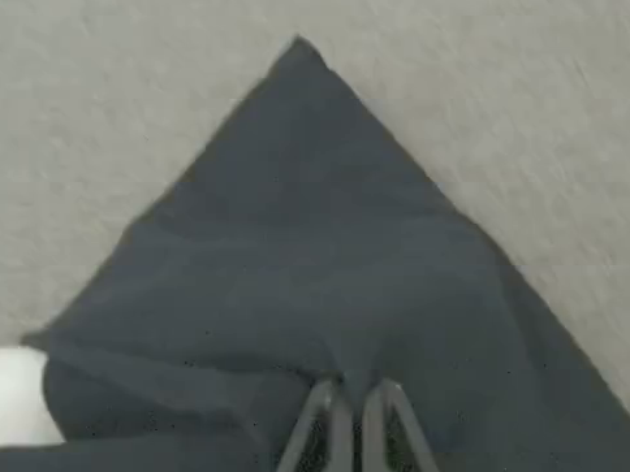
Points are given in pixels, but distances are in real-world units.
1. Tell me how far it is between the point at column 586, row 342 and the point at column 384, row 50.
16.5 centimetres.
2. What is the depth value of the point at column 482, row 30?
29.9 centimetres.
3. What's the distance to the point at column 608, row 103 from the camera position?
25.7 centimetres.
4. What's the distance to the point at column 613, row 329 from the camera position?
19.5 centimetres.
